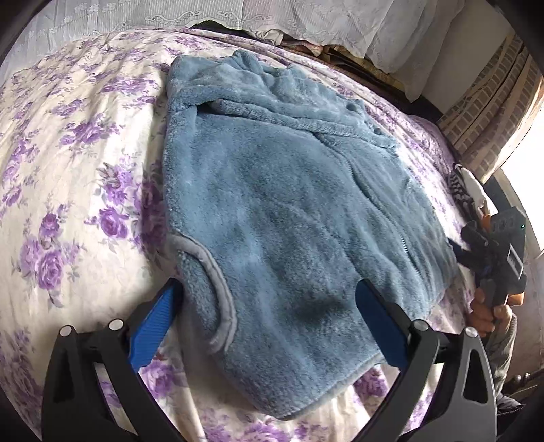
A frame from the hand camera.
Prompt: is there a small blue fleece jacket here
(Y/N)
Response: Y

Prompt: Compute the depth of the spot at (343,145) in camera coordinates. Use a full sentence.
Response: The spot at (343,145) is at a depth of 229 mm.

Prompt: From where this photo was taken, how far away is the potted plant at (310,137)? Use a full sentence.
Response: This image doesn't seem to have a potted plant in it.

